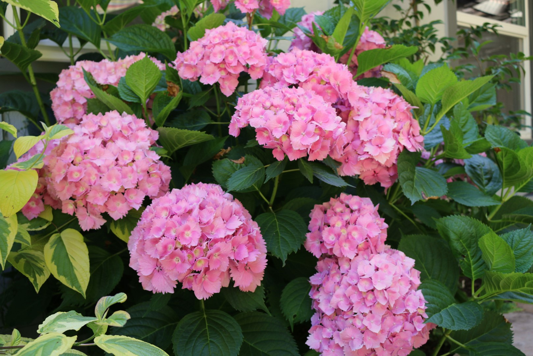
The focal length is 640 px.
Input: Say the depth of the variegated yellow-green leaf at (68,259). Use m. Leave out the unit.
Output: 0.758
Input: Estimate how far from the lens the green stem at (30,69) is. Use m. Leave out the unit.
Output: 0.940
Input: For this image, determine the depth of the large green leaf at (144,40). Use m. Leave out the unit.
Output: 0.944
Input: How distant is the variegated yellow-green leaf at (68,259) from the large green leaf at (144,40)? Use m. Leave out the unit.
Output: 0.357
